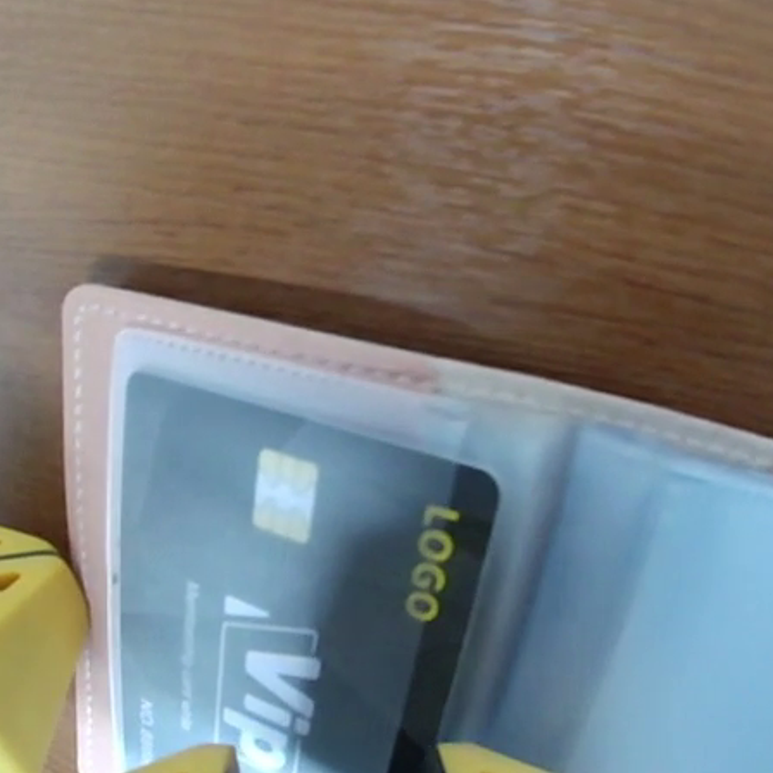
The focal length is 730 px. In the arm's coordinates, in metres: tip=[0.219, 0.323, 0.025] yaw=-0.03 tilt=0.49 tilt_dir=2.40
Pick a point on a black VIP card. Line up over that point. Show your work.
Black VIP card: pixel (304, 558)
Going straight down, the gripper lands at: (390, 729)
Offset right in the image ≈ -0.013 m
Offset up in the image ≈ 0.026 m
Image right, in the arm's axes = (cos(yaw), sin(yaw)) = (cos(-0.03), sin(-0.03)) = (1.000, -0.030)
Image up, in the arm's axes = (-sin(yaw), cos(yaw)) = (0.030, 1.000)
Move = offset right × image right + offset up × image up = -0.013 × (1.000, -0.030) + 0.026 × (0.030, 1.000) = (-0.012, 0.026) m
New position = tip + move = (0.219, 0.323) + (-0.012, 0.026) = (0.207, 0.349) m
Length of the move = √((-0.012)² + 0.026²) = 0.029 m
Already lined up (within 0.02 m)? 0.029 ≥ 0.02, so no
